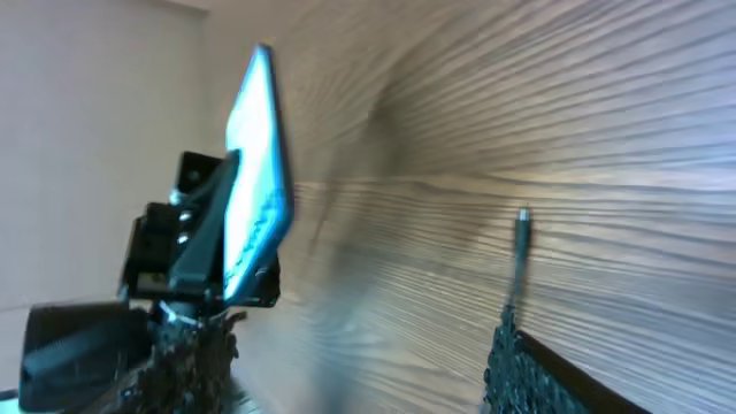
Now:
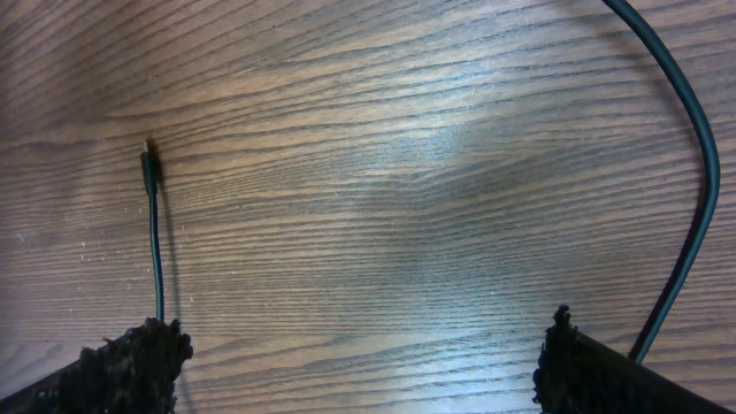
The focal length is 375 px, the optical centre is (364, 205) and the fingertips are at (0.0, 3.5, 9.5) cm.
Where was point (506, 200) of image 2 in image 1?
out of view
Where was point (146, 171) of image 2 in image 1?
[519, 236]
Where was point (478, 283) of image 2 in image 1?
out of view
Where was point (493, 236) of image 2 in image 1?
out of view
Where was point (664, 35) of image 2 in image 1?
out of view
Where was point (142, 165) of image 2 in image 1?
[512, 228]
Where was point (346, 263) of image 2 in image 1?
out of view
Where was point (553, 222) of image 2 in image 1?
out of view
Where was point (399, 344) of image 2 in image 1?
out of view
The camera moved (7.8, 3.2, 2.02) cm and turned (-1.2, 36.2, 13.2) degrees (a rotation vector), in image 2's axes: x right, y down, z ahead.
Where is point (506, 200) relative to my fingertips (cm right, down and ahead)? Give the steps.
In image 1: out of view, so can't triangulate
Depth ≈ 18.6 cm
Right of the camera = (x − centre x) × depth / focal length = (506 − 364) × 18.6 / 375 = 7.0 cm
Down from the camera = (y − centre y) × depth / focal length = (200 − 205) × 18.6 / 375 = -0.2 cm
From the fingertips = (right, down, depth) − fingertips = (7.0, -0.2, 18.6) − (0.0, 3.5, 9.5) = (7.0, -3.7, 9.1) cm
Would closing now pinch that exact spot? no
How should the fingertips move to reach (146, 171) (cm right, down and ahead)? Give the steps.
In image 1: (519, 236)
Lens distortion: small
Without the rotation = (519, 236) rotated by (1.2, -36.2, -13.2) degrees = (276, 219)
Parallax in x = 276 − 146 = 130 px
Pixels from centre = 276 − 364 = -88 px
Depth = (focal length × move right − pixels from centre × move ahead) / parallax = (375 × 7.8 − (-88) × 2.02) / 130 = (2925 − (-177.76)) / 130 = 3102.76 / 130 = 23.9 cm
Right of the camera ≈ -14.1 cm
Down from the camera ≈ -2.1 cm
From the fingertips = (right, down, depth) − fingertips = (-14.1, -2.1, 23.9) − (0.0, 3.5, 9.5) = (-14.1, -5.6, 14.4) cm
Would closing now pinch that exact spot? no
